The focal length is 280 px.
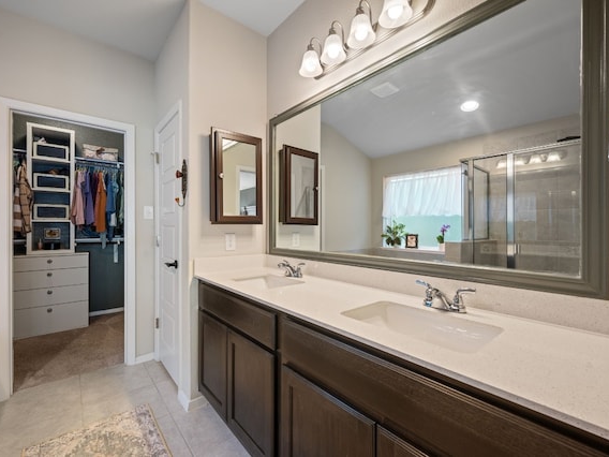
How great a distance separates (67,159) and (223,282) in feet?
10.1

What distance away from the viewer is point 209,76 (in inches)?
76.1

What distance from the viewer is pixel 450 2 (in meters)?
1.19

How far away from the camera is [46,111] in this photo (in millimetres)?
2047

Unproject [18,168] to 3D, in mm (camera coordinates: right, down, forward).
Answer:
(-3024, -631, 2864)

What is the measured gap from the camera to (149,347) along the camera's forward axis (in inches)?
99.3

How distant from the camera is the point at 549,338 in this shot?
834 millimetres

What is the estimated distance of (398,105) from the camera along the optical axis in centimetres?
144

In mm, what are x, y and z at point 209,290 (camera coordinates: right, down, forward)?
(-589, 380, 1717)

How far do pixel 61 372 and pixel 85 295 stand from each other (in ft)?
4.05

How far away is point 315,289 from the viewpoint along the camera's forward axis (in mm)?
1476

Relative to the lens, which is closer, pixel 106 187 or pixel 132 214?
pixel 132 214

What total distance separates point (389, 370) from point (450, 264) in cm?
61

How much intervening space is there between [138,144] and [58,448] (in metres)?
2.21

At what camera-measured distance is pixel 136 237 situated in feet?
8.04

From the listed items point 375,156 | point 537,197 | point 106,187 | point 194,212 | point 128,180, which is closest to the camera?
point 537,197

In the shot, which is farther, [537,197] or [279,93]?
[279,93]

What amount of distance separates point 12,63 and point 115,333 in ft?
8.60

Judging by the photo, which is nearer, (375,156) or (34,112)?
(375,156)

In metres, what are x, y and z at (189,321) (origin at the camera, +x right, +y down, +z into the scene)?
(-0.78, 0.62, 1.87)

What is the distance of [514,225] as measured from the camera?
105cm

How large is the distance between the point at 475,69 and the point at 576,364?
1071mm

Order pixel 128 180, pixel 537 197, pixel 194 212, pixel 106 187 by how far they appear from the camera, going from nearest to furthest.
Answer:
pixel 537 197, pixel 194 212, pixel 128 180, pixel 106 187
